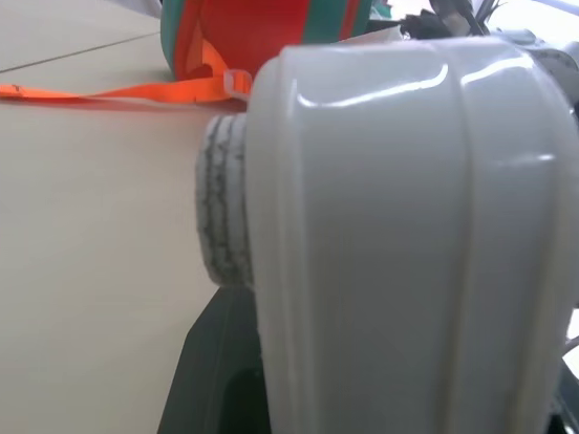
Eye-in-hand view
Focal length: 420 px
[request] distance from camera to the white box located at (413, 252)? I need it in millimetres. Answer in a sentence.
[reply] It's 52 millimetres away.
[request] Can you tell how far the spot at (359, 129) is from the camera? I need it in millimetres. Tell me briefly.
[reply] Roughly 52 millimetres from the viewpoint.
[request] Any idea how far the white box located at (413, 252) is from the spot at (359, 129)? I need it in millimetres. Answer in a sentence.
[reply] It comes to 17 millimetres.
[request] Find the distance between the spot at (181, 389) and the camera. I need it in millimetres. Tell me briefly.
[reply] Depth: 59 millimetres.
